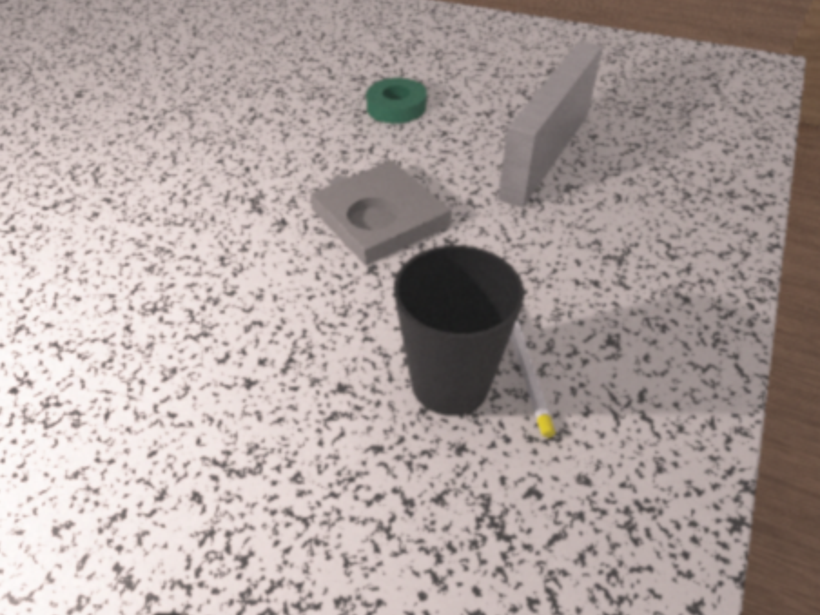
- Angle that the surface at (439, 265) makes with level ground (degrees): 83
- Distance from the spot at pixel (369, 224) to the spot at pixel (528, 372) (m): 0.21
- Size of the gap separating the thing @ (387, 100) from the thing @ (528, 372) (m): 0.28
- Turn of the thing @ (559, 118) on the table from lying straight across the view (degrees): 61
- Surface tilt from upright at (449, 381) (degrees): 7
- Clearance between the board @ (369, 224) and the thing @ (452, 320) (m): 0.11
